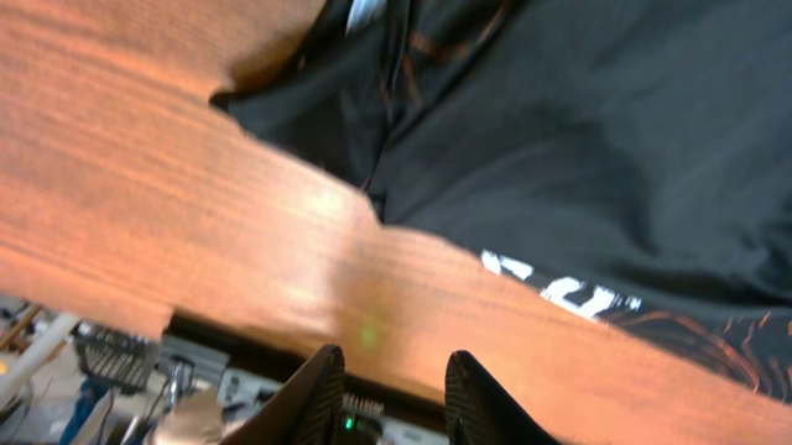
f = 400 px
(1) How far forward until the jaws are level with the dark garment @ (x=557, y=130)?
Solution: Around 3.7 in to go.
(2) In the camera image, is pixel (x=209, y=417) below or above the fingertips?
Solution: Pixel (x=209, y=417) appears below the fingertips in the camera image.
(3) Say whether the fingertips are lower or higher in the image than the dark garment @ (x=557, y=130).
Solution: In the image, the fingertips appear lower than the dark garment @ (x=557, y=130).
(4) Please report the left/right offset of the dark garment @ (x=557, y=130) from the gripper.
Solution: Estimate: 2.6 in right.
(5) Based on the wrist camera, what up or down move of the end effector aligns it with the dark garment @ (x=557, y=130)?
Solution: Go 1.3 in up.
